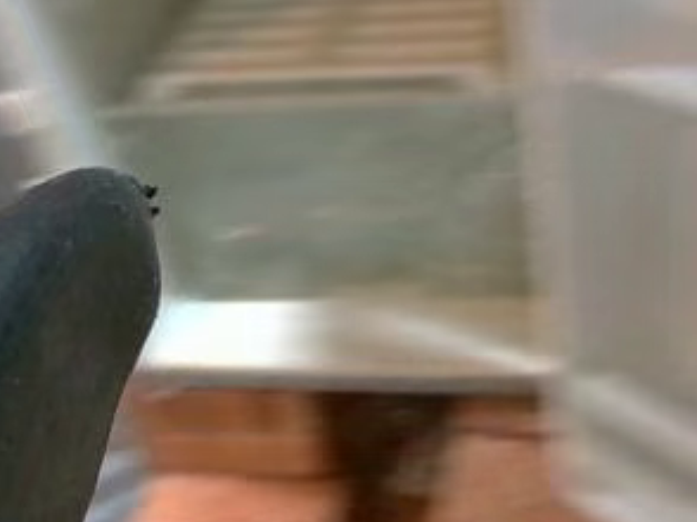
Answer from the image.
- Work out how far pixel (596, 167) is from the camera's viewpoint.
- 19.9 inches
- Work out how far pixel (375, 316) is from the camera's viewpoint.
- 35.7 inches
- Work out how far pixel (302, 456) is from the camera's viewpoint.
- 38.5 inches
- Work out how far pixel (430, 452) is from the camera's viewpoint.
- 41.8 inches
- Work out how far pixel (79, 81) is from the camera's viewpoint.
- 31.8 inches
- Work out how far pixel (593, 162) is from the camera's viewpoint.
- 19.8 inches
